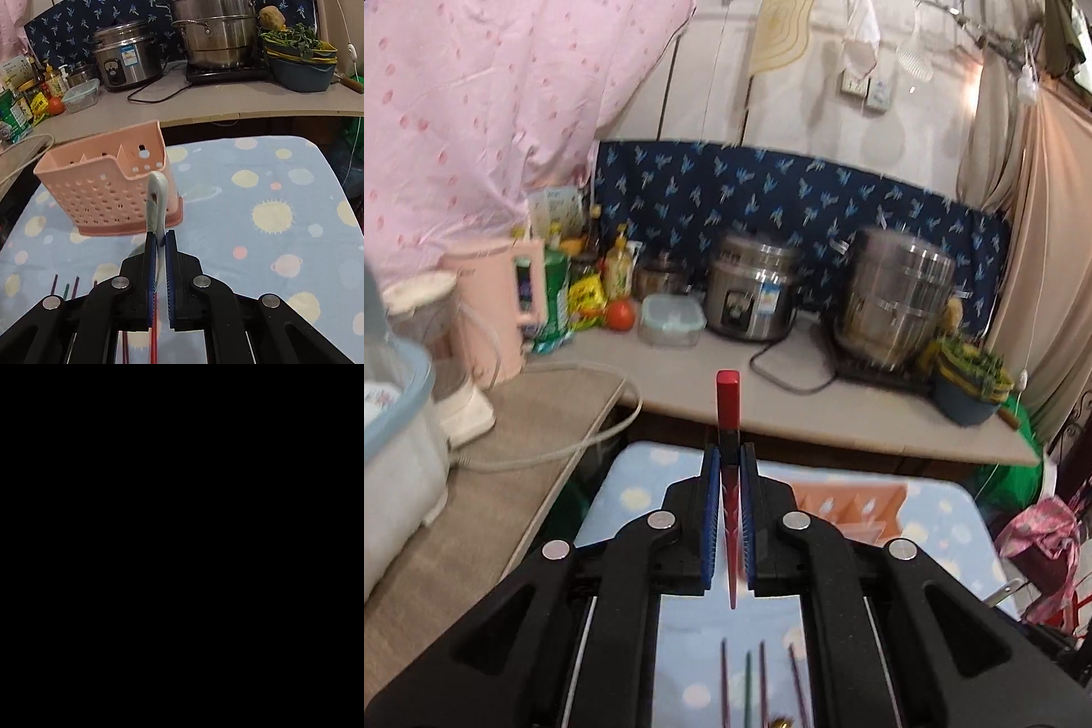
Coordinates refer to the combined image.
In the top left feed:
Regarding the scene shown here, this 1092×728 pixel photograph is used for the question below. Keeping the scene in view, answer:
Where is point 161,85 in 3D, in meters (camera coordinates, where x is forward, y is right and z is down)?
(0.742, -0.069, -0.345)

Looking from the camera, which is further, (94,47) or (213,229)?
(94,47)

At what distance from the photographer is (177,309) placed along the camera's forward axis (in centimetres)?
6.3

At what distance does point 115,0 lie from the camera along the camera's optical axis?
0.722m

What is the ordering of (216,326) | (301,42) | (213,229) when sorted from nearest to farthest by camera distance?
(216,326), (213,229), (301,42)

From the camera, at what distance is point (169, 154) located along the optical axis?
1.552 ft

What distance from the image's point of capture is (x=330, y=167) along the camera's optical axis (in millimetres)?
357

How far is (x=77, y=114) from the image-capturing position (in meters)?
0.714

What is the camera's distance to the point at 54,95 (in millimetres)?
859

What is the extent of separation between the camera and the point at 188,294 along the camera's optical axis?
7.0cm

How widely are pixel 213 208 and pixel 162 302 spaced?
0.162m

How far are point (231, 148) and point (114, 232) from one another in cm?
28.1

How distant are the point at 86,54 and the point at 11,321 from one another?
3.858 ft

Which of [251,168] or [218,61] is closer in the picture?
[251,168]

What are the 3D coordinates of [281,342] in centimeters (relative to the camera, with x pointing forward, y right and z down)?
(4.4, 2.8, 4.3)

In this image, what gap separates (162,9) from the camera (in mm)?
767

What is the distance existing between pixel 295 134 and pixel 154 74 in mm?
555

